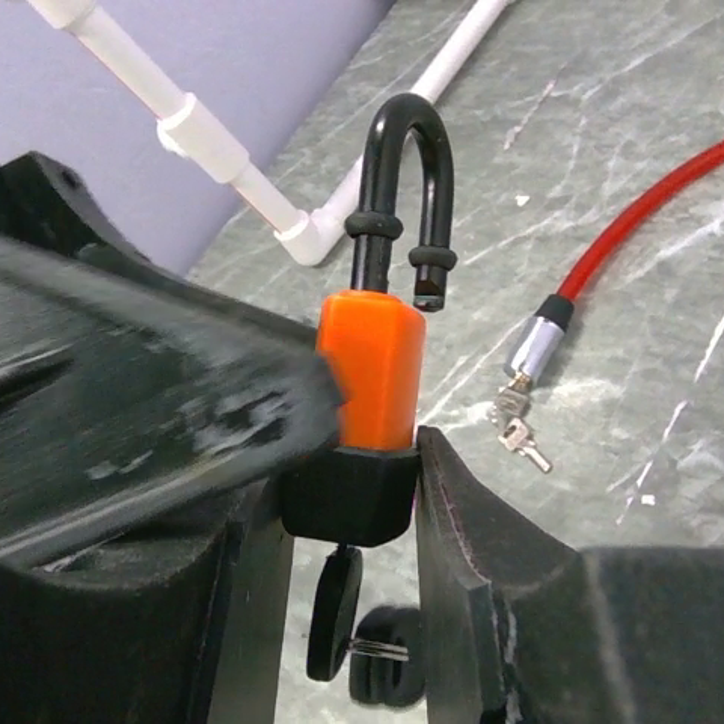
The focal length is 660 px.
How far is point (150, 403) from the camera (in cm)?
8.6
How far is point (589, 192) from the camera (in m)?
0.487
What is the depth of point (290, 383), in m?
0.087
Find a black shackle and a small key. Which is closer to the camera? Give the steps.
Black shackle: at (408, 116), depth ~ 12.4 cm
Small key: at (518, 436), depth ~ 41.0 cm
Depths: 12.4 < 41.0
Answer: black shackle
